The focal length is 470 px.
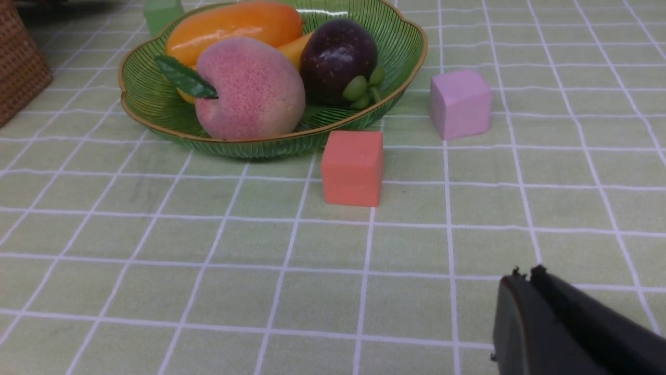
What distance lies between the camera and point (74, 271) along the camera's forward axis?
0.287 meters

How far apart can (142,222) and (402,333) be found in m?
0.186

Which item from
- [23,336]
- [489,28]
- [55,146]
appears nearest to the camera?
[23,336]

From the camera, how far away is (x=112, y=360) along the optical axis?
0.794 feet

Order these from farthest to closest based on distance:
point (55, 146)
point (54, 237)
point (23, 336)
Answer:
1. point (55, 146)
2. point (54, 237)
3. point (23, 336)

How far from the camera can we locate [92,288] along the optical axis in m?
0.276

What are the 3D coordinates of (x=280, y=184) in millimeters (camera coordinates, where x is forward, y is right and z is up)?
(329, -44, 8)

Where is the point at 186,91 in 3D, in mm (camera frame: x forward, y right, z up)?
(318, -106, 70)

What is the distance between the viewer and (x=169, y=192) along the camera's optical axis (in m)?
0.332

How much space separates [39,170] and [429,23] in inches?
15.12

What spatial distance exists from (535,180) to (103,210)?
0.291 meters

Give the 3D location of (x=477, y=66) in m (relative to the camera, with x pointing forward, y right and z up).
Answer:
(0.423, 0.120, 0.115)

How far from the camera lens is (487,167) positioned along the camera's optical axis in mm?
324

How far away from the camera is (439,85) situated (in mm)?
345

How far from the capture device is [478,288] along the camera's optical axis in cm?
25.5

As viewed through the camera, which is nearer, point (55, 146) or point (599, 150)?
point (599, 150)

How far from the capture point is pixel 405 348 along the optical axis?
0.233 meters

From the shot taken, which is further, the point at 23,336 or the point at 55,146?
the point at 55,146

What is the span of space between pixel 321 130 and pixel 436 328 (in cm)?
14.5

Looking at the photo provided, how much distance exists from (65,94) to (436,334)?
41.0 cm

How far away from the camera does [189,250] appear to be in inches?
11.48

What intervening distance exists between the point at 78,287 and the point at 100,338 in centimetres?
4.3
